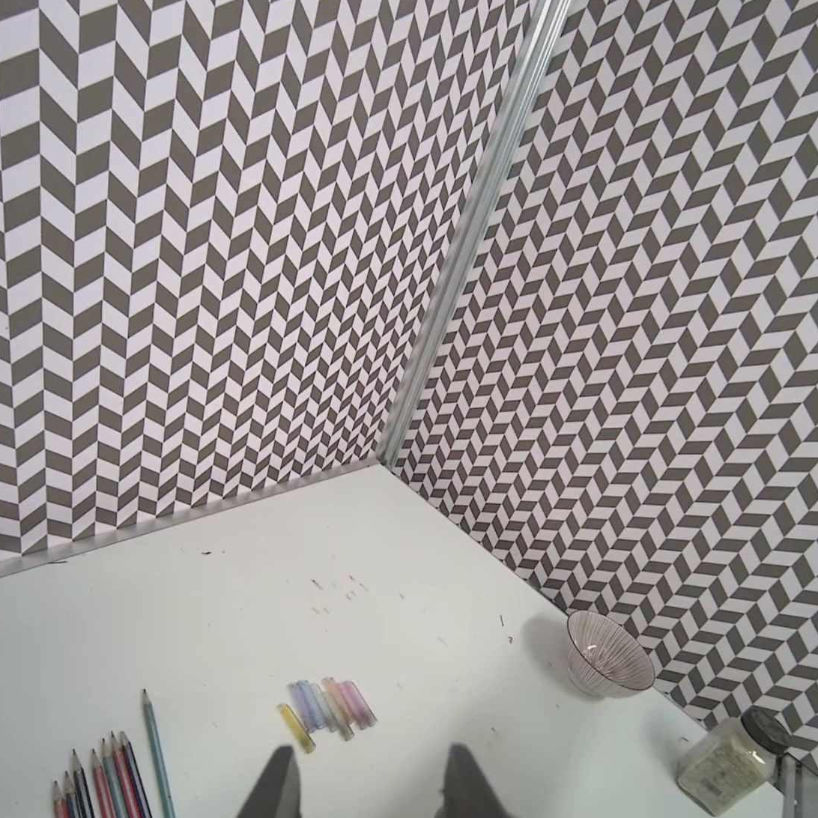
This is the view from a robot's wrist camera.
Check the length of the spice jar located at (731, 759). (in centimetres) 12.0 centimetres
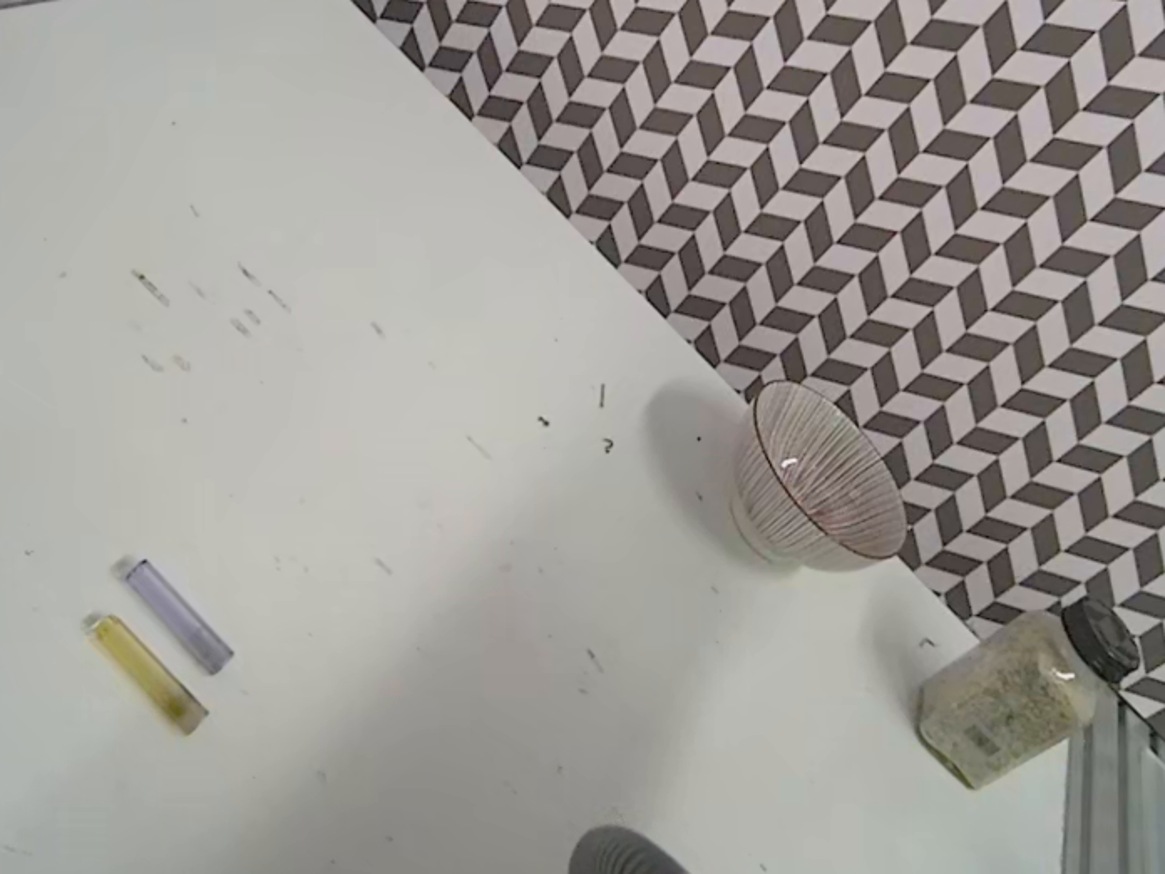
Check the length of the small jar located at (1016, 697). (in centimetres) 11.8 centimetres
